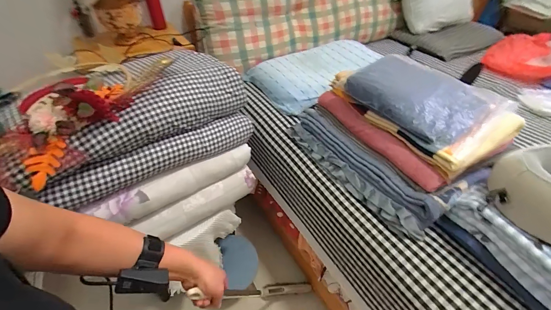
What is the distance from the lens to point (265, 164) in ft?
3.633

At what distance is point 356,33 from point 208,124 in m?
1.291

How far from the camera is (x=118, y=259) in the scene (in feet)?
1.295

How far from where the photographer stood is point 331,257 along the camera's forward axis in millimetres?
900

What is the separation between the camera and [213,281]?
482 millimetres

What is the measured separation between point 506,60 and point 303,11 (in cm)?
120.5

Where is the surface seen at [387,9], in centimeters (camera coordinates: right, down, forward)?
(71.0, -92.1, 164.9)

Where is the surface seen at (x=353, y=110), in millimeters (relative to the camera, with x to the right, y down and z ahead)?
(264, -149, 878)

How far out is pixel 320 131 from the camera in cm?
94.0

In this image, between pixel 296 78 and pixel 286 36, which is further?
pixel 286 36

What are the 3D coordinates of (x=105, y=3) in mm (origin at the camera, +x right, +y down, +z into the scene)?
(-684, -611, 1048)

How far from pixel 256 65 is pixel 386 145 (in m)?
0.761

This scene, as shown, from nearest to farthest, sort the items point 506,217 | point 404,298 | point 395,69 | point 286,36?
1. point 506,217
2. point 404,298
3. point 395,69
4. point 286,36

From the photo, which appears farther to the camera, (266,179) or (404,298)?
(266,179)

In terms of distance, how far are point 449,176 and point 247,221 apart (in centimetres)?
93.9

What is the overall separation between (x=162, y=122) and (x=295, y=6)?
1073mm

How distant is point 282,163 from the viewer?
100.4 cm

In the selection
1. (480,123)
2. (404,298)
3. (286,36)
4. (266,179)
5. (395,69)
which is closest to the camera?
(404,298)

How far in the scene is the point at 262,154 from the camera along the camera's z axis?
1099mm

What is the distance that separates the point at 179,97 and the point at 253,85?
1.807 feet

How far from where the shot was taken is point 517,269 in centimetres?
57.1

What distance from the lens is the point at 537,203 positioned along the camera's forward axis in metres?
0.539

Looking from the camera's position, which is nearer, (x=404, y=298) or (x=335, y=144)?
(x=404, y=298)
